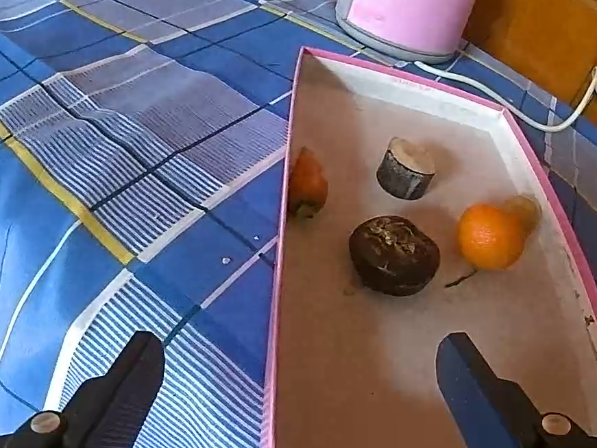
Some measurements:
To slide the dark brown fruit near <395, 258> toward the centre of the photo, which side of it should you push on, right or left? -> right
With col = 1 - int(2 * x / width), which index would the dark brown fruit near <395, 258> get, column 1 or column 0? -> column 0
